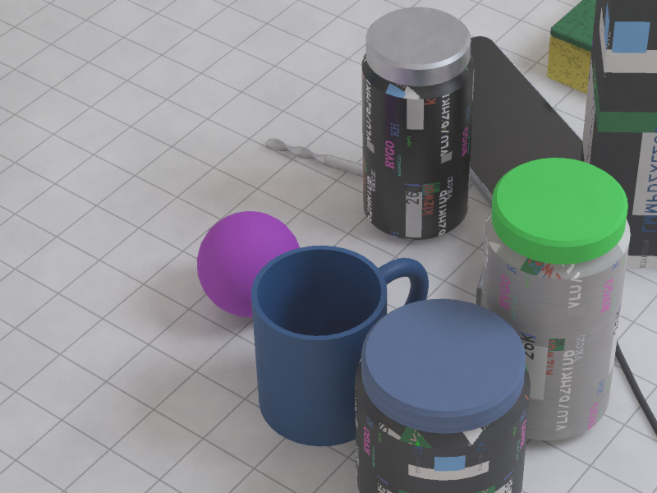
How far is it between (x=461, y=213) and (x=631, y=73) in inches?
6.07

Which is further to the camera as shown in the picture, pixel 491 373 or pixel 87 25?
pixel 87 25

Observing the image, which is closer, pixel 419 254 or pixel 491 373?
pixel 491 373

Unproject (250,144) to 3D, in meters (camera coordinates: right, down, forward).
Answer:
(-0.049, -0.064, 1.089)

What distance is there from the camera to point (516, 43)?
1160 mm

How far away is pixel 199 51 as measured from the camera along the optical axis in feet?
3.813

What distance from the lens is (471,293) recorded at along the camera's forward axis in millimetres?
986

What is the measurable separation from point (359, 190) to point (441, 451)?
0.927ft

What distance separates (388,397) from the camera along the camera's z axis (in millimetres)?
802

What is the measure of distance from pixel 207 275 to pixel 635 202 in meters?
0.240

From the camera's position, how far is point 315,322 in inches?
36.83

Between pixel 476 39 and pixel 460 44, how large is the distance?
0.211 meters

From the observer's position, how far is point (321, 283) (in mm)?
916

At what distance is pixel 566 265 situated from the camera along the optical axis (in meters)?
0.819

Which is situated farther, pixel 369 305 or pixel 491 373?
pixel 369 305

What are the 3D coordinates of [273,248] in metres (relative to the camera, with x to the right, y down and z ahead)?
(-0.029, 0.001, 0.941)

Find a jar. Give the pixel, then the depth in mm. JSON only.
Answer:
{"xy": [559, 285], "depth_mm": 822}

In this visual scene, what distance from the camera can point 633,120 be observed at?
92.5 centimetres
